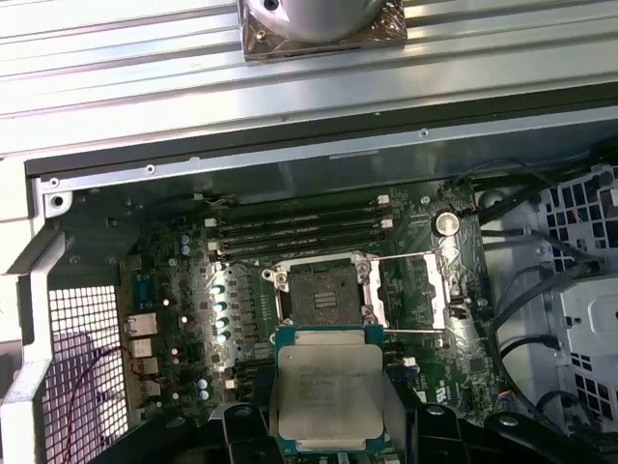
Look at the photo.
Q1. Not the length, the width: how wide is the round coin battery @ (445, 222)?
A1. It measures about 23 mm.

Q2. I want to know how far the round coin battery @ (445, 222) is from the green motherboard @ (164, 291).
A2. approx 251 mm

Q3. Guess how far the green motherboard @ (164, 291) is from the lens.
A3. Around 335 mm.

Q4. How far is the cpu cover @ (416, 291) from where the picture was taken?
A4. That's 331 mm.

